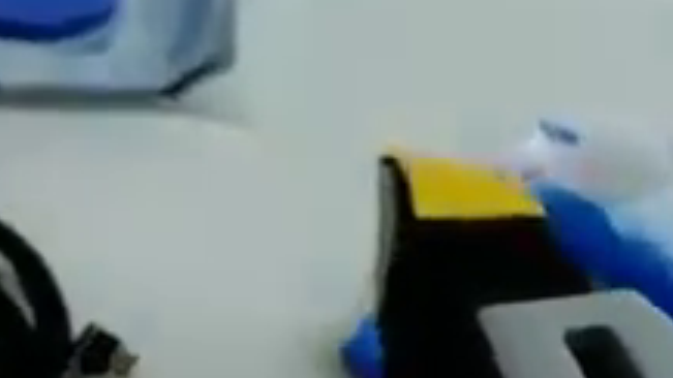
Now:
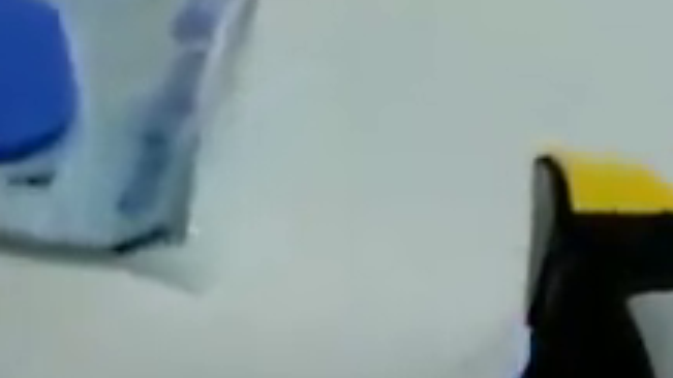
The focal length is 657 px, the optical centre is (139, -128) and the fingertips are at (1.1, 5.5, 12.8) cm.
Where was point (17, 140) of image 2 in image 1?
[69, 18]
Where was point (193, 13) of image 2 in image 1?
out of view
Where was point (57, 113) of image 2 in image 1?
out of view
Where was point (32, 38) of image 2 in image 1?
out of view
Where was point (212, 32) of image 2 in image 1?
out of view
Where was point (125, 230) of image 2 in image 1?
[176, 72]
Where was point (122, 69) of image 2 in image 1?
out of view
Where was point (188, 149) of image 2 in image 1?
[226, 4]
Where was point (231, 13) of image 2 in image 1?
out of view
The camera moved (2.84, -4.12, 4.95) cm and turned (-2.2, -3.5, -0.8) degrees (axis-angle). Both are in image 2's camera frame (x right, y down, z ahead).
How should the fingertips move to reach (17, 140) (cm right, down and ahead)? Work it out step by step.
In image 1: (69, 18)
Lens distortion: too large to triangulate
Depth ≈ 19.5 cm
Right of the camera ≈ -3.9 cm
Down from the camera ≈ 8.6 cm
From the fingertips = (right, down, depth) − fingertips = (-3.9, 8.6, 19.5) − (1.1, 5.5, 12.8) = (-5.0, 3.1, 6.7) cm
Between the fingers? no
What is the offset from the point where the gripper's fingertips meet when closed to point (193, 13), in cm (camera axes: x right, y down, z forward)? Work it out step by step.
In image 1: out of view, so can't triangulate
Depth ≈ 22.0 cm
Right of the camera = (x − centre x) × depth ÷ focal length = (193 − 139) × 22.0 ÷ 657 = 1.8 cm
Down from the camera = (y − centre y) × depth ÷ focal length = (13 − (-128)) × 22.0 ÷ 657 = 4.7 cm
From the fingertips = (right, down, depth) − fingertips = (1.8, 4.7, 22.0) − (1.1, 5.5, 12.8) = (0.7, -0.8, 9.2) cm
Between the fingers? no
